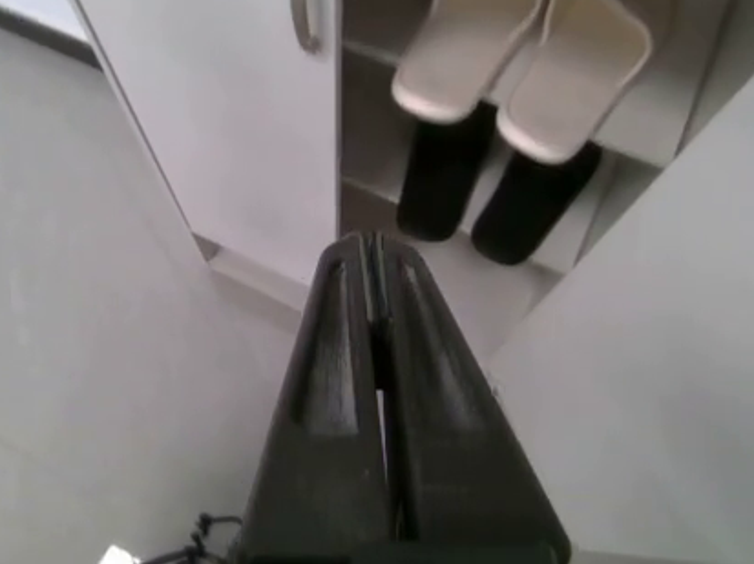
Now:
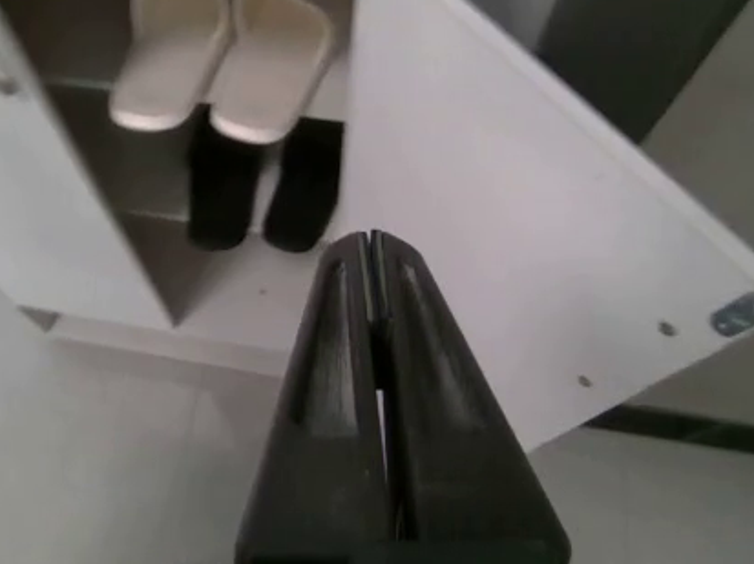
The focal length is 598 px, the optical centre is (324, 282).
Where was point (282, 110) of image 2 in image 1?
[572, 129]
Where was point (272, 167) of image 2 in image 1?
[496, 167]
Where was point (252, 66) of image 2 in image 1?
[549, 73]
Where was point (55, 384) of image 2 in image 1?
[205, 313]
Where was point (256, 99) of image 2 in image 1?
[547, 110]
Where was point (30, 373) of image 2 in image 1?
[184, 296]
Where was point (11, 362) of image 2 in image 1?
[170, 281]
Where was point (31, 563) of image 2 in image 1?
[148, 472]
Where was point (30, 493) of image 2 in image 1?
[160, 409]
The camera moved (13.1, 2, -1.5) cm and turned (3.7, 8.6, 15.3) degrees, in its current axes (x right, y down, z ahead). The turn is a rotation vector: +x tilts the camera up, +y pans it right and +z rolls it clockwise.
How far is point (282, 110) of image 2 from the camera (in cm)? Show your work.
Match in image 1: (572, 129)
Lens distortion: small
With the camera's turn undone = (572, 129) rotated by (-3.7, -8.6, -15.3) degrees = (430, 130)
Disparity in x = 430 - 282 = 148 px
Pixels from centre = 430 - 324 = 106 px
Depth = (focal length · move right - pixels from centre · move ahead) / disparity = (598 · 13.1 - 106 · (-1.5)) / 148 = (7833.8 - (-159)) / 148 = 7992.8 / 148 = 54.0 cm
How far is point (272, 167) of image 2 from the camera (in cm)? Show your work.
Match in image 1: (496, 167)
Lens distortion: small
With the camera's turn undone = (496, 167) rotated by (-3.7, -8.6, -15.3) degrees = (372, 181)
Disparity in x = 372 - 272 = 100 px
Pixels from centre = 372 - 324 = 48 px
Depth = (focal length · move right - pixels from centre · move ahead) / disparity = (598 · 13.1 - 48 · (-1.5)) / 100 = (7833.8 - (-72)) / 100 = 7905.8 / 100 = 79.1 cm
